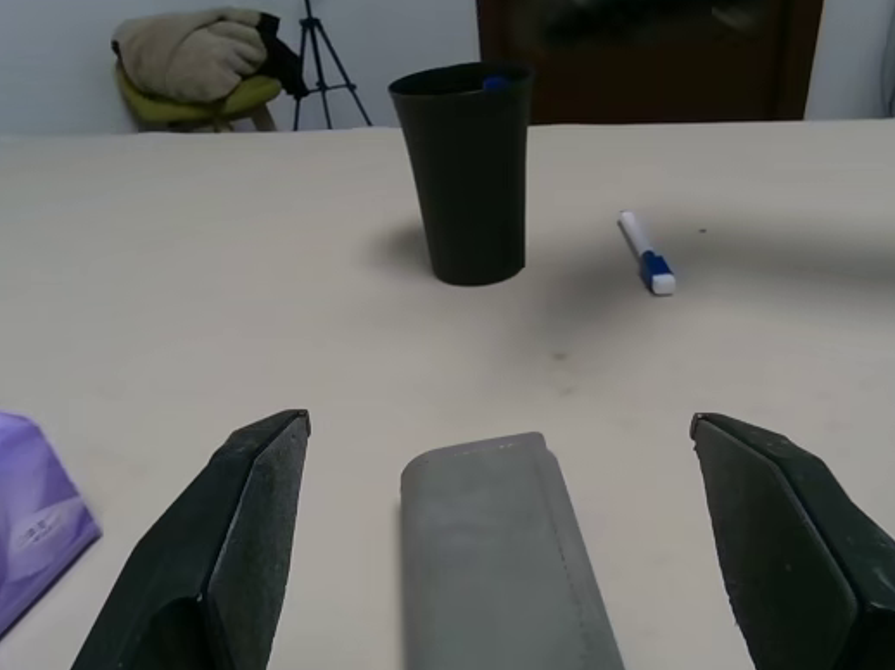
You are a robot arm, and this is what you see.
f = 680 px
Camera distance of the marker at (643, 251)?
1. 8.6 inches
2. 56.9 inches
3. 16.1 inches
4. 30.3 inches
3
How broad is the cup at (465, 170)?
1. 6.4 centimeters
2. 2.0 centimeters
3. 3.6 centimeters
1
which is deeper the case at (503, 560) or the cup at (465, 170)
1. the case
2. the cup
2
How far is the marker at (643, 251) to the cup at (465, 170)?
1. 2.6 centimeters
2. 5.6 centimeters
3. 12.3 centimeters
3
